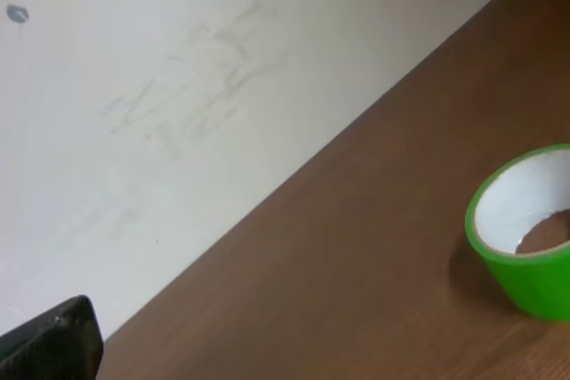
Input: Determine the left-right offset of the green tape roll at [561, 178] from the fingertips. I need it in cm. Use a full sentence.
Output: The lateral offset of the green tape roll at [561, 178] from the gripper fingertips is 13 cm to the right.
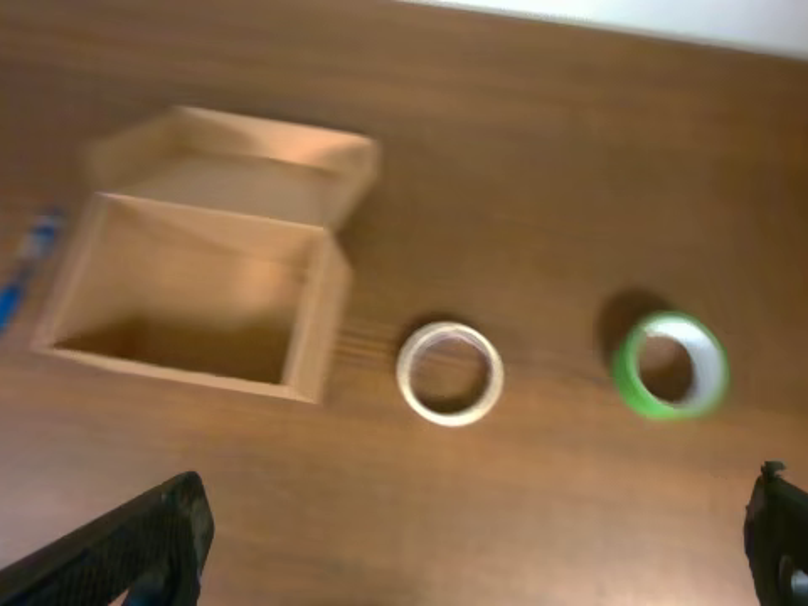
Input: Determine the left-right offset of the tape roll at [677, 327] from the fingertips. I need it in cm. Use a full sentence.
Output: The lateral offset of the tape roll at [677, 327] from the gripper fingertips is 18 cm to the right.
